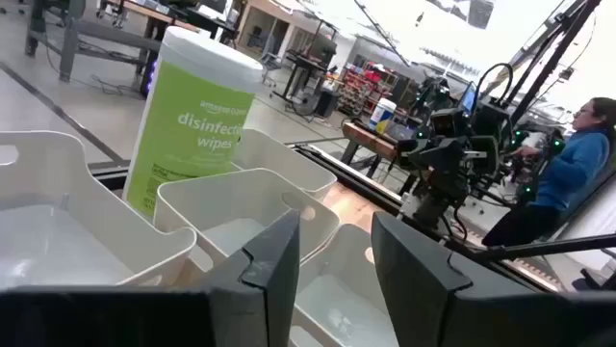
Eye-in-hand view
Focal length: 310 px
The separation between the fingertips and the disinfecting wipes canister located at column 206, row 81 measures 24.4 cm.
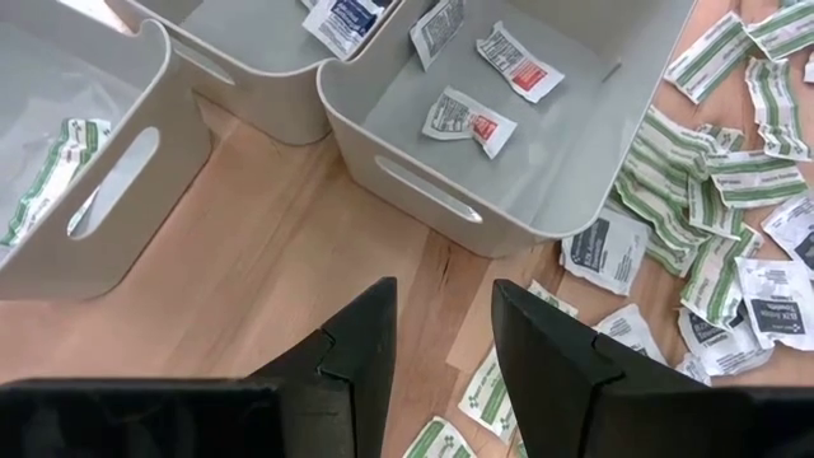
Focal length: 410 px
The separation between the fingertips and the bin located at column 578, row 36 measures 26.3 cm.
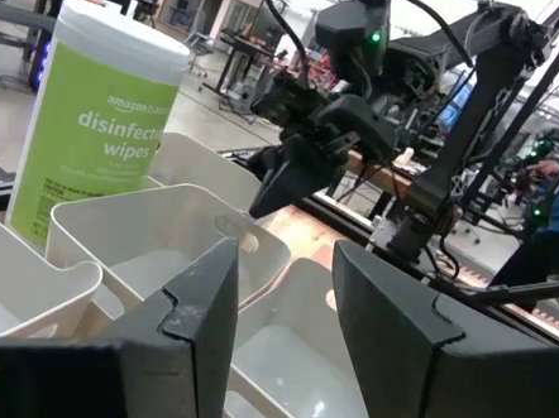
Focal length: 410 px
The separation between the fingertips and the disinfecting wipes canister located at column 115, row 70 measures 24.4 cm.
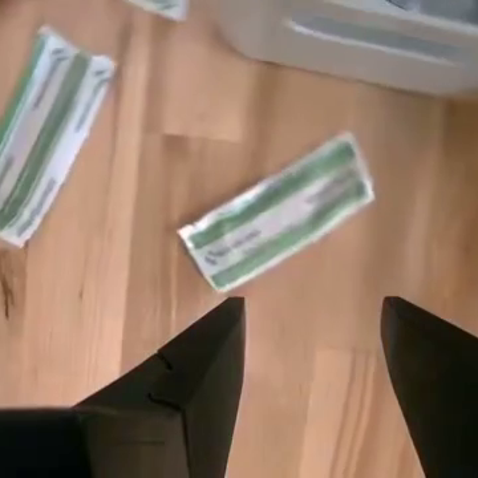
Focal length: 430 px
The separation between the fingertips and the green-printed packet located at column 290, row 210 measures 8.9 cm.
